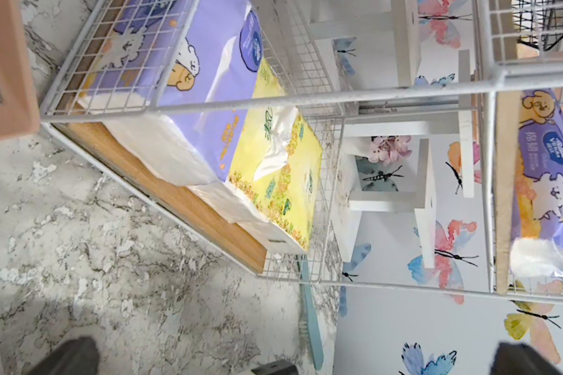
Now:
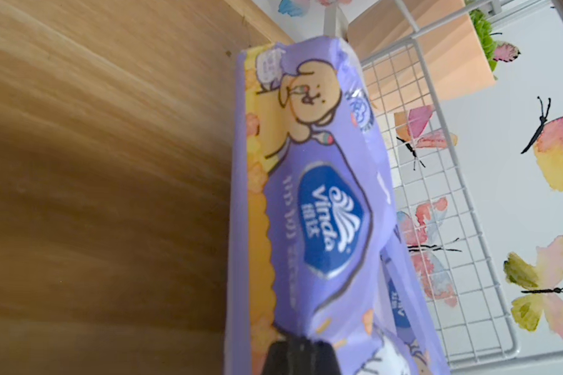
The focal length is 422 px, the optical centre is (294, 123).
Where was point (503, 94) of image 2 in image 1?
hidden
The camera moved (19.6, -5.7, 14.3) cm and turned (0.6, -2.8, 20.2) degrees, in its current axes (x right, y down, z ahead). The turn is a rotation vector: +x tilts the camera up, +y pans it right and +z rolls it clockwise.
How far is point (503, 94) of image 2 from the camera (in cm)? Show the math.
In image 1: hidden, so can't triangulate
Depth by eye ≈ 64.8 cm
